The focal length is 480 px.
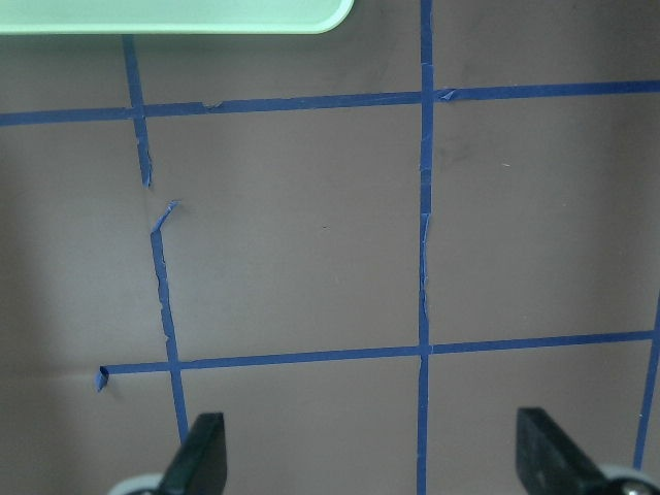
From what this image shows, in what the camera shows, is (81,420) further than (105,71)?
Yes

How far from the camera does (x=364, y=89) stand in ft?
1.310

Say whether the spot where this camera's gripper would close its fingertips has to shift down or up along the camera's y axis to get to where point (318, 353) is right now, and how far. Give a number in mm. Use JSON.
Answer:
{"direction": "down", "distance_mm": 43}

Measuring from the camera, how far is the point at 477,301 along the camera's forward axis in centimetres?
45.7

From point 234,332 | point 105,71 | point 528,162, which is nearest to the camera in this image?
point 105,71

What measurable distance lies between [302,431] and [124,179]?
0.297 m

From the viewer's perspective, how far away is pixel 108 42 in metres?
0.380

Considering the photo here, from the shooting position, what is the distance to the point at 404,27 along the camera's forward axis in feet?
1.271

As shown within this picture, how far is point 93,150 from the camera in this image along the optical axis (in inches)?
15.83

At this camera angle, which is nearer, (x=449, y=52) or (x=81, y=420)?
(x=449, y=52)

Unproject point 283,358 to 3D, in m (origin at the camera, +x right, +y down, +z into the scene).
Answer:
(-0.047, 0.106, 0.464)

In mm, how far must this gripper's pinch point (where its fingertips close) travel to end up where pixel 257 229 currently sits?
289

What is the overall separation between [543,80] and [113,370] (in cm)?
47.0

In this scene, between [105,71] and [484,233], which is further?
[484,233]

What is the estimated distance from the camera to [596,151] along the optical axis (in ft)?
1.387

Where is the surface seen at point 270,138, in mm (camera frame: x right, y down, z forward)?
(-51, -94, 407)

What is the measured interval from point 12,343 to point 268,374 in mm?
240

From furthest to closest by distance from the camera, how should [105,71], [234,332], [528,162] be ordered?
[234,332] → [528,162] → [105,71]

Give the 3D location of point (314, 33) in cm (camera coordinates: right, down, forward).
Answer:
(-1.4, -17.4, 38.5)

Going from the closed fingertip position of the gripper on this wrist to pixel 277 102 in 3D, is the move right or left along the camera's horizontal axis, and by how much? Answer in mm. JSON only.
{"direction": "left", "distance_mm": 57}

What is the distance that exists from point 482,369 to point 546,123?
24.1 cm

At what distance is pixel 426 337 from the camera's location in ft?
1.525

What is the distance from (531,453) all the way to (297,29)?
340 millimetres

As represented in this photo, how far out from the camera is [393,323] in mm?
459

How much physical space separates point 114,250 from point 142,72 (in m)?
0.154

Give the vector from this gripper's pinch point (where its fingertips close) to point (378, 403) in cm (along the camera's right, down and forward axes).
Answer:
(3.6, 9.8, 32.2)

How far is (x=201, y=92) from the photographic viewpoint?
15.51 inches
